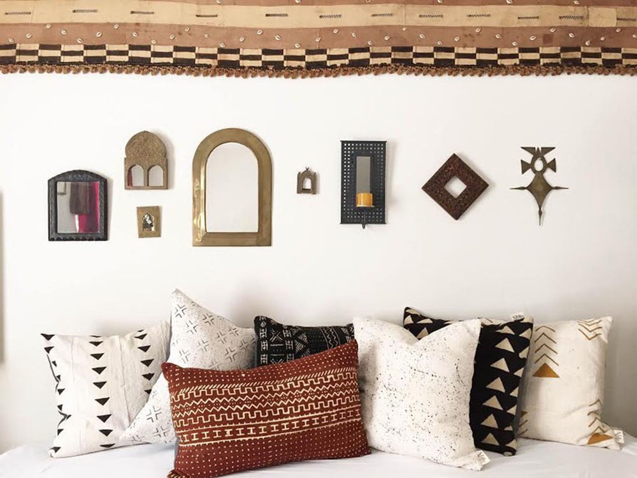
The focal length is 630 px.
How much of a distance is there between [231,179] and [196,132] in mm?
245

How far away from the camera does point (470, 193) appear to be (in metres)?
2.63

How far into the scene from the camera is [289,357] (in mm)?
2264

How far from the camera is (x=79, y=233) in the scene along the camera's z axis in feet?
8.55

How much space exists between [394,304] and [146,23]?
62.1 inches

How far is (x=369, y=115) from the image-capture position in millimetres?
2643

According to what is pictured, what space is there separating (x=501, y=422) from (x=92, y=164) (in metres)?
1.90

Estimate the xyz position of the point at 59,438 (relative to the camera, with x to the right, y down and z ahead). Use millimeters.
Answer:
(-903, 694, 2182)

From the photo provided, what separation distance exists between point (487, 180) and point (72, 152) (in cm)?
175

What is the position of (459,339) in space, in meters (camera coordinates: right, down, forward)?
(0.49, 0.35, 2.17)

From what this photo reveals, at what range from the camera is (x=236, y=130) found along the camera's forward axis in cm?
261

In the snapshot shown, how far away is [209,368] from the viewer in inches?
86.5

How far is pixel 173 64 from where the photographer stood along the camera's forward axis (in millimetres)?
2611

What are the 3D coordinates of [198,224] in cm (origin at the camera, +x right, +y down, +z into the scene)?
(-50, -6, 262)

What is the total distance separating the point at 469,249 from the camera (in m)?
2.66

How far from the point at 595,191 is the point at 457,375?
1.11 metres

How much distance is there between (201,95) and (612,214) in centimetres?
182

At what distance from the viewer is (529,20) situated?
2.64m
